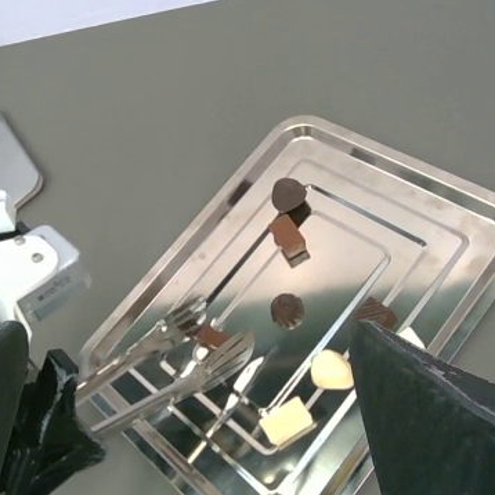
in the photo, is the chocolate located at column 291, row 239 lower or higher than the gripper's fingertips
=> higher
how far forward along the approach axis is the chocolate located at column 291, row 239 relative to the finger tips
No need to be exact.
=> 241mm
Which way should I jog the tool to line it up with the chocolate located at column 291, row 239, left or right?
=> right
